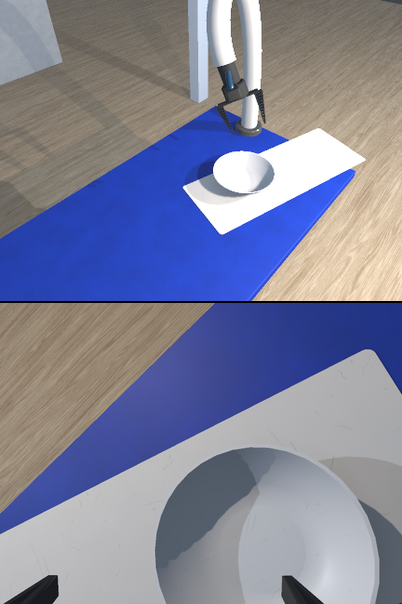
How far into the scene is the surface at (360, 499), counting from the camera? 0.280 m.
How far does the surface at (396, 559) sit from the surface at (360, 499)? 0.053 m.
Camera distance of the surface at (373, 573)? 0.233 m.
